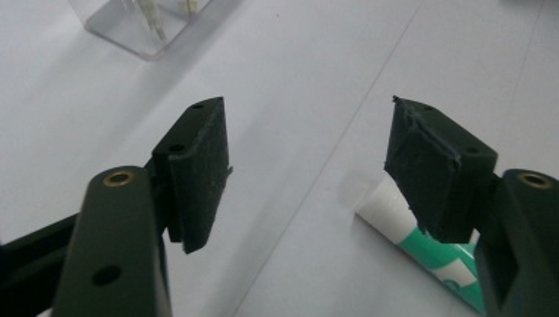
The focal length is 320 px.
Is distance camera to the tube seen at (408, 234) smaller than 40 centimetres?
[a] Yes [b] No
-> [a] Yes
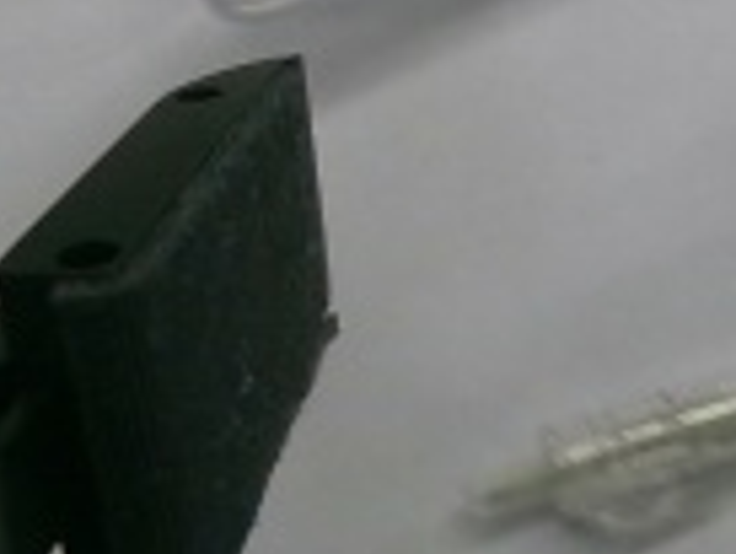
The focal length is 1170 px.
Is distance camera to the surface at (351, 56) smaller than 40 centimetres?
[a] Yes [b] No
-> [a] Yes
